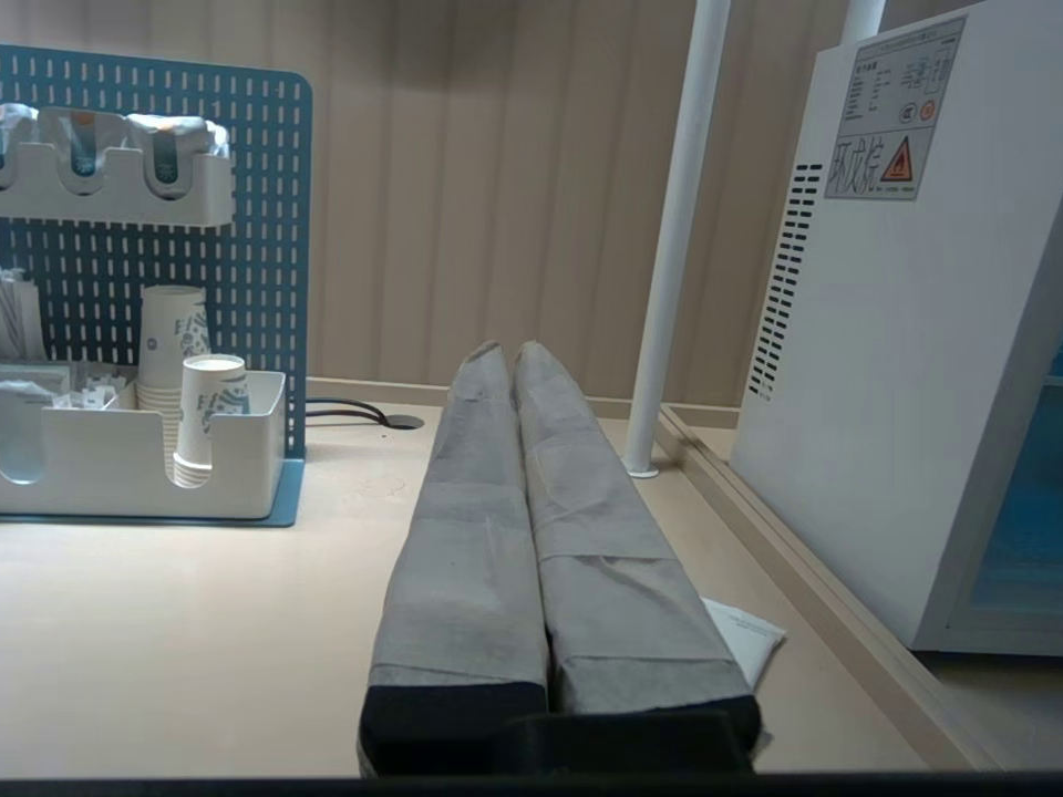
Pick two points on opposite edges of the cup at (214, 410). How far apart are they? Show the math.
Physical span ≈ 5.5 cm
Edge pixels: (181, 408), (247, 413)
Span in pixels = sqrt((247 - 181)^2 + (413 - 408)^2) = 66 px
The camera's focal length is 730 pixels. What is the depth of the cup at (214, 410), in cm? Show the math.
Distance from the camera = focal length * physical span / span in pixels = 730 * 5.5 / 66 = 60.8 cm
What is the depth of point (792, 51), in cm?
90.7
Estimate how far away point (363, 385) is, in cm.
102.4
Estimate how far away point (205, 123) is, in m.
0.605
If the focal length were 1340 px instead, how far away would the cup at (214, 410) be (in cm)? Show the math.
Distance from the camera = focal length * physical span / span in pixels = 1340 * 5.5 / 66 = 111.7 cm
